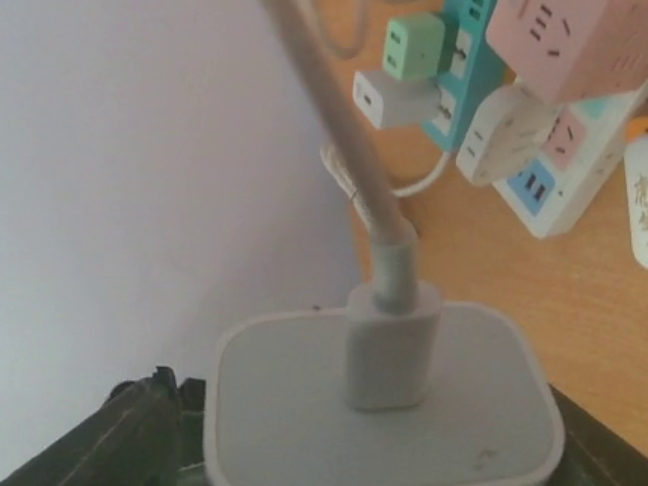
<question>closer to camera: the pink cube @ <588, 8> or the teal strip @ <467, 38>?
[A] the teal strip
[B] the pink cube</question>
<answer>B</answer>
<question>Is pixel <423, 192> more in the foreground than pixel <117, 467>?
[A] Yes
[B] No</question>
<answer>B</answer>
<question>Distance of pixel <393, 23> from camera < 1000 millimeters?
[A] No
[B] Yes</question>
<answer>B</answer>
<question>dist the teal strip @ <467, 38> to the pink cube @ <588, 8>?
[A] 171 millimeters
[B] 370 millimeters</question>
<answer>A</answer>
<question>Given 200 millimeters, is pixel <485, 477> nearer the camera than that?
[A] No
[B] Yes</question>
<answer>B</answer>
